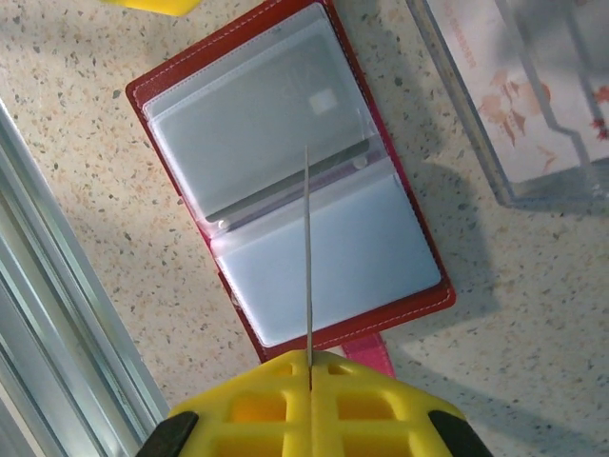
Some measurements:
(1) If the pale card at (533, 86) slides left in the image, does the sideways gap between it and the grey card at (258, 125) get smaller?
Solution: Yes.
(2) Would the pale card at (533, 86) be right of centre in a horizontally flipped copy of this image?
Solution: No.
